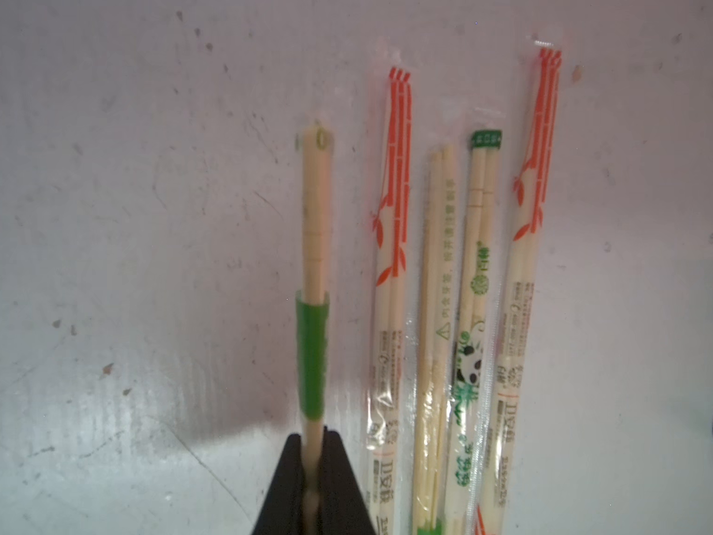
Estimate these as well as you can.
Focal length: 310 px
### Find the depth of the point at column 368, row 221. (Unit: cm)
roughly 12.1 centimeters

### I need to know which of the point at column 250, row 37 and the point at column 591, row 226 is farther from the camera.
the point at column 591, row 226

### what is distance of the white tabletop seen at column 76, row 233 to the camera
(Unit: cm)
roughly 8.4 centimeters

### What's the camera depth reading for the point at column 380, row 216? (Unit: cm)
roughly 12.1 centimeters

